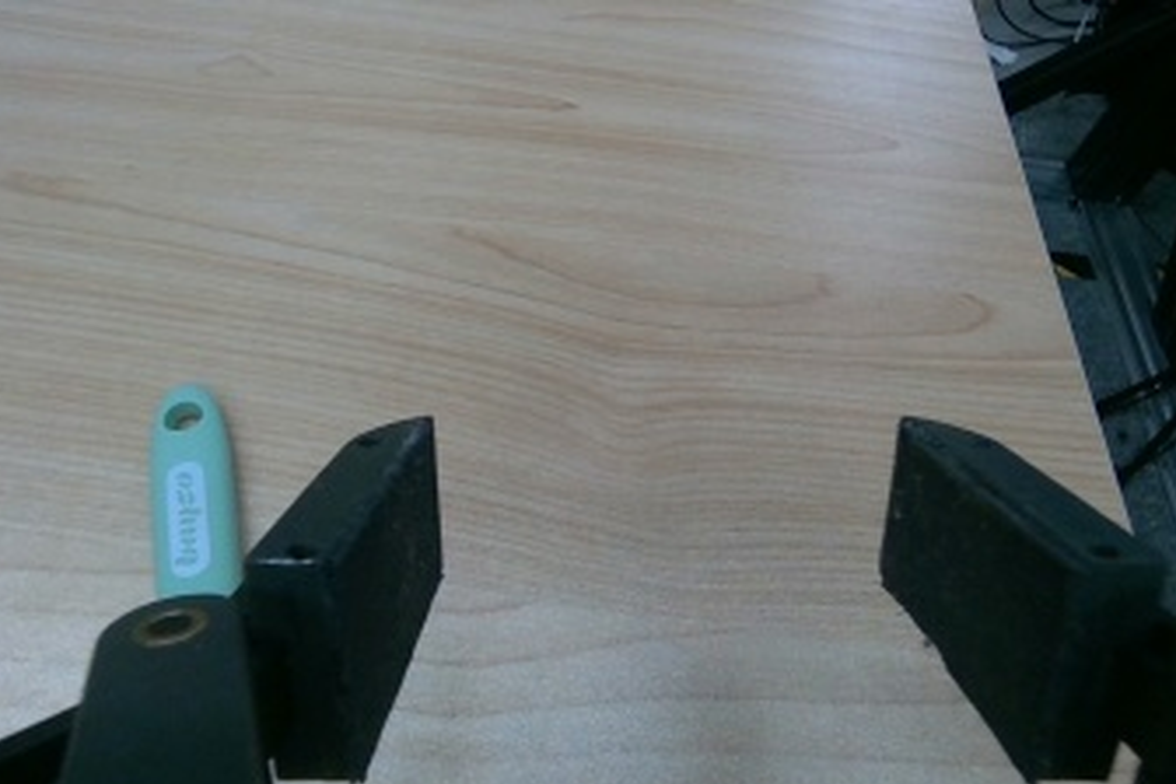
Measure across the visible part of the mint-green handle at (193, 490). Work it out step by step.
Actual span ≈ 1.5 cm
Edge pixels: (151, 492), (232, 489)
Apparent span = √((232 - 151)² + (492 - 489)²) = 81 px
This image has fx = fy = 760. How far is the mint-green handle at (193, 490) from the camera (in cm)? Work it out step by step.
Distance = focal length · actual span / apparent span = 760 · 1.5 / 81 = 14.1 cm
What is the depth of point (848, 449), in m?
0.170
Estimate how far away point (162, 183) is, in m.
0.200
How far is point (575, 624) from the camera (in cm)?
14.5
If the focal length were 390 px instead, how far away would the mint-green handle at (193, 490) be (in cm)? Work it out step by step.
Distance = focal length · actual span / apparent span = 390 · 1.5 / 81 = 7.2 cm
